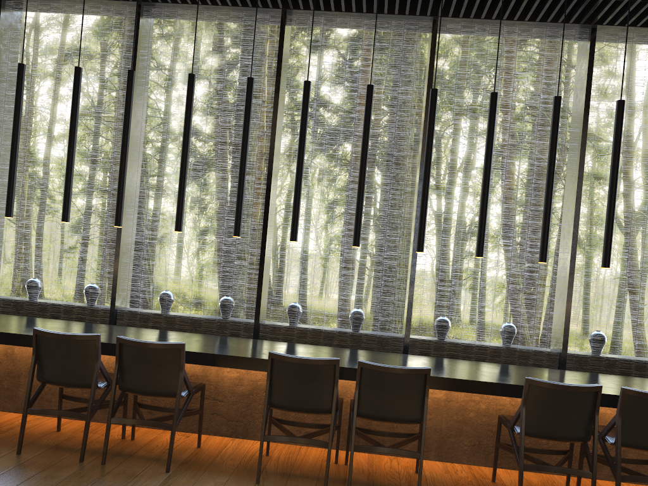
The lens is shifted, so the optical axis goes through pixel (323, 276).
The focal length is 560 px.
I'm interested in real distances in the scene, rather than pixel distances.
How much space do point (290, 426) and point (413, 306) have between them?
47.1 ft

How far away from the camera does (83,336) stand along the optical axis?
3.65 meters

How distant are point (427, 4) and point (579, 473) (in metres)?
4.38

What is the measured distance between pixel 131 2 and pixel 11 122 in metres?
1.77

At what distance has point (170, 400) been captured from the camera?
14.6 feet

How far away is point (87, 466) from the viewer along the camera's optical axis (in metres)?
3.56

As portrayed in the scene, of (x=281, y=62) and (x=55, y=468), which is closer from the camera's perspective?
(x=55, y=468)

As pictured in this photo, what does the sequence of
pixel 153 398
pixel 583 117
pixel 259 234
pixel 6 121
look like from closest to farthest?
pixel 153 398 < pixel 583 117 < pixel 6 121 < pixel 259 234

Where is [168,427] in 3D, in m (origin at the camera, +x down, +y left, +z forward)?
(0.98, 1.01, 3.63)

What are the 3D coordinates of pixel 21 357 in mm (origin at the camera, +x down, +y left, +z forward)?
(657, 2456, 4544)

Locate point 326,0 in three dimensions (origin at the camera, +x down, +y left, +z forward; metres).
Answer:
(-2.71, -0.03, 5.52)

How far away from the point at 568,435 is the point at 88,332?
3652mm

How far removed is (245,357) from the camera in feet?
13.3

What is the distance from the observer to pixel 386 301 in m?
18.4

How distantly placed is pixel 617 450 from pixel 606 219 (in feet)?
5.63

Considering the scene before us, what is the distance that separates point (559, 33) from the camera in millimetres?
5427

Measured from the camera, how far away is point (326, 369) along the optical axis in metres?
3.56

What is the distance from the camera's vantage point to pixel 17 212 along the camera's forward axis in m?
5.87

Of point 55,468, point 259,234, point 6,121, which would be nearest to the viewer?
point 55,468

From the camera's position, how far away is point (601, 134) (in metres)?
17.9

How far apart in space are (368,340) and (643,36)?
4000 mm

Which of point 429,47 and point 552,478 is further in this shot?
point 429,47

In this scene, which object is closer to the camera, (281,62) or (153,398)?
(153,398)
